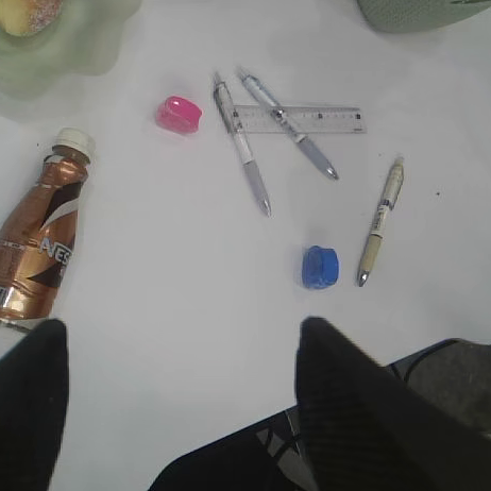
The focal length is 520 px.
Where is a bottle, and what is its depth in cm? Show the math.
Position in the image: (36, 246)
Endpoints: (4, 322), (76, 140)
Apparent size = sqrt((76 - 4)**2 + (322 - 140)**2) = 196 px
Actual size ~ 15.3 cm
Distance from the camera = focal length * actual size / apparent size = 520 * 15.3 / 196 = 40.6 cm
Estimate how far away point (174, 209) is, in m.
0.48
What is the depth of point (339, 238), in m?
0.53
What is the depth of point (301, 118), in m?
0.53
